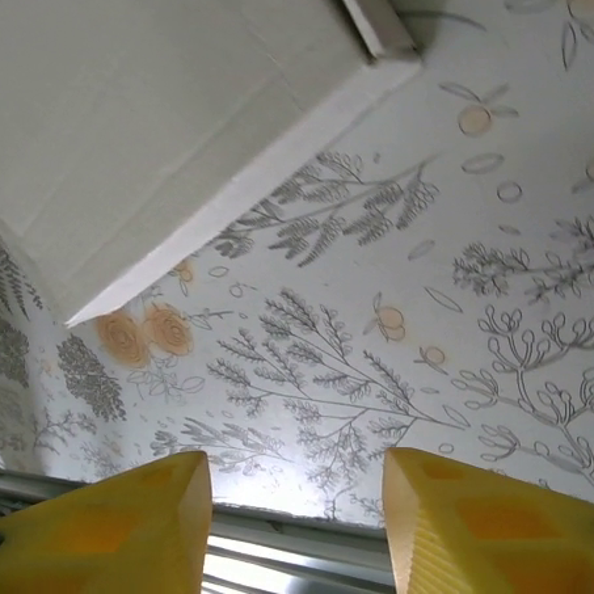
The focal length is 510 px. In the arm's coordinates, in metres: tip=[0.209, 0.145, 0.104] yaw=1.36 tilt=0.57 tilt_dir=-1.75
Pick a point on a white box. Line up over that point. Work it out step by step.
White box: at (117, 108)
Going straight down, the gripper lands at: (451, 276)
Error right in the picture: about -0.108 m
Error up in the picture: about 0.051 m
Picture right, in the arm's axes = (cos(yaw), sin(yaw)) = (cos(1.36), sin(1.36)) = (0.209, 0.978)
Picture up, in the arm's axes = (-sin(yaw), cos(yaw)) = (-0.978, 0.209)
Move = error right * picture right + error up * picture up = -0.108 * (0.209, 0.978) + 0.051 * (-0.978, 0.209) = (-0.072, -0.095) m
Goal = tip + move = (0.209, 0.145) + (-0.072, -0.095) = (0.137, 0.050) m
Distance to move = sqrt((-0.072)^2 + (-0.095)^2) = 0.119 m
Already lined up (within 0.02 m)? 0.119 >= 0.02, so no
